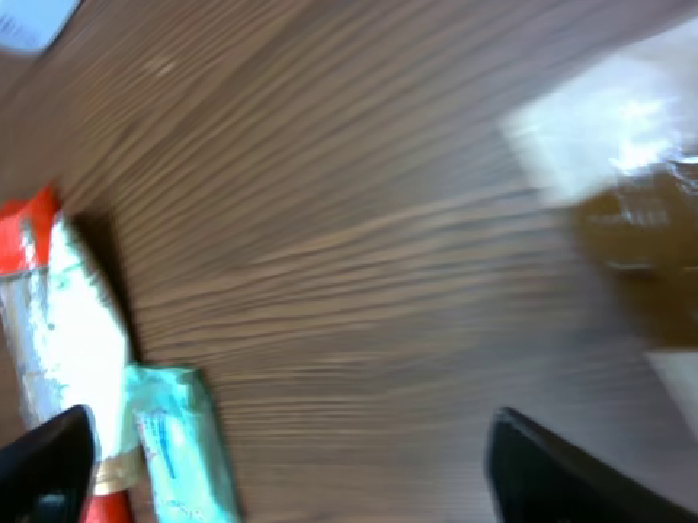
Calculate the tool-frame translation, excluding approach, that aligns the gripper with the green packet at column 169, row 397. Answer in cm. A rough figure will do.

The in-plane displacement from the gripper axis to the green packet at column 169, row 397 amounts to 8 cm left and 15 cm down.

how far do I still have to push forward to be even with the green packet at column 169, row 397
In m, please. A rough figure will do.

In the pointing direction, the distance still to close between the jaws and the green packet at column 169, row 397 is 0.18 m.

